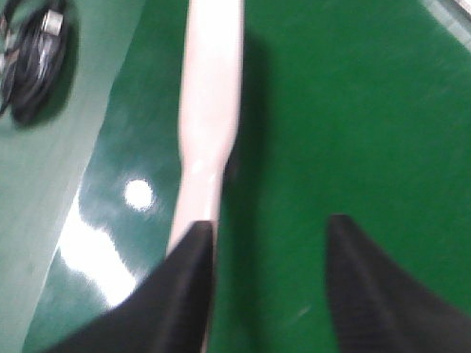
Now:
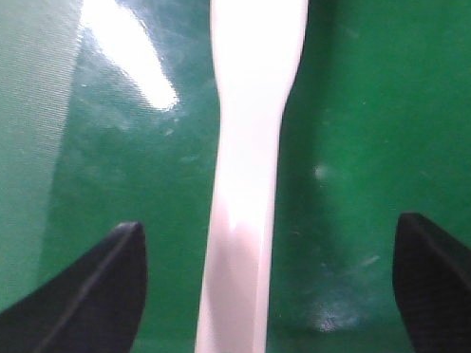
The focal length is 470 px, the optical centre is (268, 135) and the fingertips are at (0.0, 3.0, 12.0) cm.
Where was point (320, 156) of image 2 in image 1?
[260, 230]
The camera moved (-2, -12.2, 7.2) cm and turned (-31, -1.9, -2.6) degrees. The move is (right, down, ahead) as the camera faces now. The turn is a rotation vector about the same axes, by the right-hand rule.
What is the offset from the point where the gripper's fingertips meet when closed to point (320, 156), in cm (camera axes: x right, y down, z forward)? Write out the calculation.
Match in image 1: (260, 230)
Lens distortion: small
Corrected for the turn = (260, 230) rotated by (31, 1.9, 2.6) degrees = (278, -32)
Disparity in y = -32 − 156 = -188 px
Pixels from centre = -32 − 135 = -167 px
Depth = (focal length × move down − pixels from centre × move ahead) / disparity = (470 × (-12.2) − (-167) × 7.2) / (-188) = (-5734 − (-1202.4)) / (-188) = -4531.6 / (-188) = 24.1 cm
Right of the camera = (x − centre x) × depth / focal length = (320 − 268) × 24.1 / 470 = 2.7 cm
Down from the camera = (y − centre y) × depth / focal length = (156 − 135) × 24.1 / 470 = 1.1 cm
Offset = (right, down, depth) − fingertips = (2.7, 1.1, 24.1) − (0.0, 3.0, 12.0) = (2.7, -1.9, 12.1) cm
Between the fingers? no
